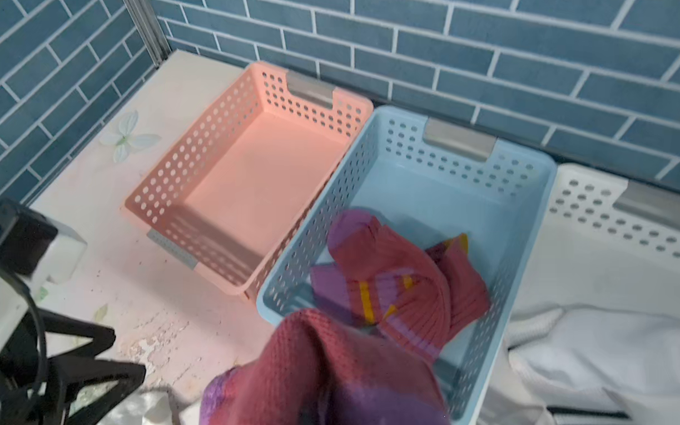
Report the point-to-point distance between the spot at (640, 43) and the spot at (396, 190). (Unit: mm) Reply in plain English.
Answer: The straight-line distance between the spot at (640, 43) and the spot at (396, 190) is 277 millimeters.
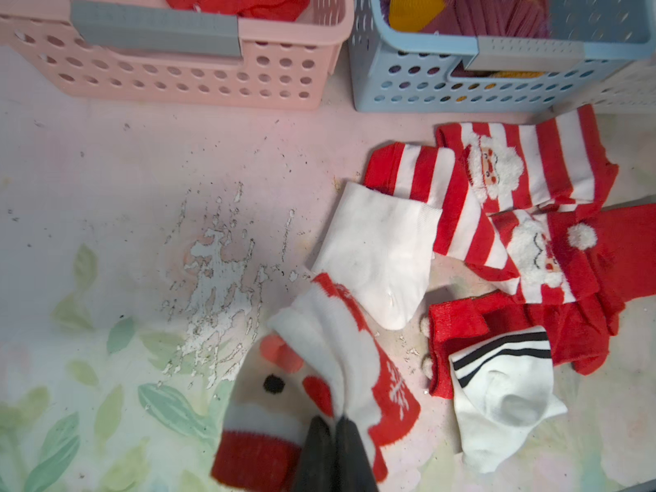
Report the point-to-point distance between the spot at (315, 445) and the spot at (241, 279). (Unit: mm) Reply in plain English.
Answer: The straight-line distance between the spot at (315, 445) and the spot at (241, 279) is 159 millimeters.
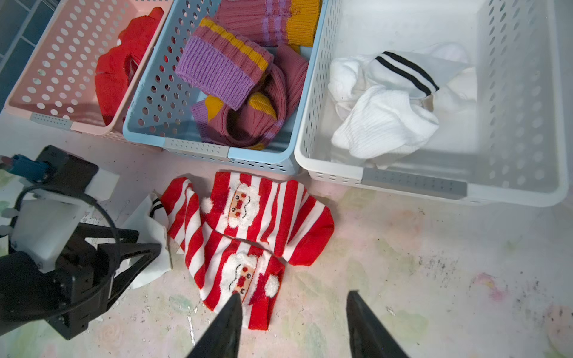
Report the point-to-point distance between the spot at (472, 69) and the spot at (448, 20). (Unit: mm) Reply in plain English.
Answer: The straight-line distance between the spot at (472, 69) and the spot at (448, 20) is 103 millimeters.
